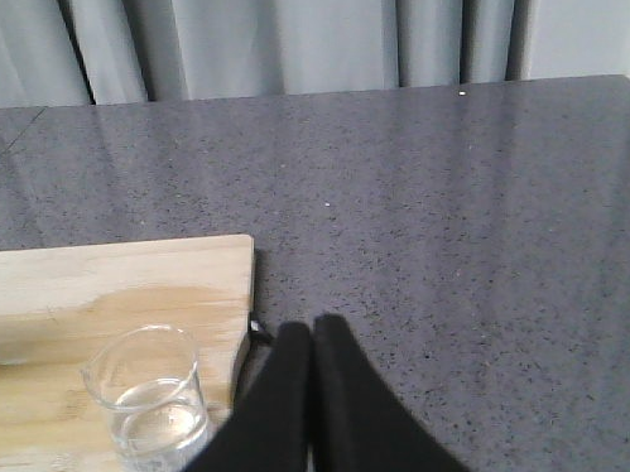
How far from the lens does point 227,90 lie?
71.2 centimetres

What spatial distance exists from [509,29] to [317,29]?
0.706ft

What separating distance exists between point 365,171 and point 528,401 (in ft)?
0.89

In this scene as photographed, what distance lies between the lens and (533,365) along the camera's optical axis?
36.0cm

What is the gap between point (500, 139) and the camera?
58.9cm

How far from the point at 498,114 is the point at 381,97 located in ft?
0.42

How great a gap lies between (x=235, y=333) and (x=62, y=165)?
0.33 metres

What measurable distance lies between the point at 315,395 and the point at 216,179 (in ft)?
1.58

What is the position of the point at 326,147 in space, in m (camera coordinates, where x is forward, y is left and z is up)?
(0.599, -0.011, 0.087)

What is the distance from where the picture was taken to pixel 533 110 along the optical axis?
0.64m

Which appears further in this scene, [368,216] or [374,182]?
[374,182]

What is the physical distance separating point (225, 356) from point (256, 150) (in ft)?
0.94

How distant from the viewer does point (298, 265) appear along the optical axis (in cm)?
44.8

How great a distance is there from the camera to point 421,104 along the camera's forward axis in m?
0.67

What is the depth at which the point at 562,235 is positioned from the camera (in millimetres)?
459

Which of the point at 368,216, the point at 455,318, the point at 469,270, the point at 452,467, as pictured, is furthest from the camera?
the point at 368,216

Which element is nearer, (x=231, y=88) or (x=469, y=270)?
(x=469, y=270)

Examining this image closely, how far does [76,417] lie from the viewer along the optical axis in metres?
0.33

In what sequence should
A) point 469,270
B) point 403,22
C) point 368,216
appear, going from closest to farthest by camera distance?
point 469,270 → point 368,216 → point 403,22

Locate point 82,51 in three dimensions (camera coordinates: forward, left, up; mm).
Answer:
(695, 264, 210)

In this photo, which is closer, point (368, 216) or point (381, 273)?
point (381, 273)

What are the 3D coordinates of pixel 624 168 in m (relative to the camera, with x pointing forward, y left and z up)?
(0.532, -0.265, 0.058)

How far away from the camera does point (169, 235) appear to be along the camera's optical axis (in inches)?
19.26
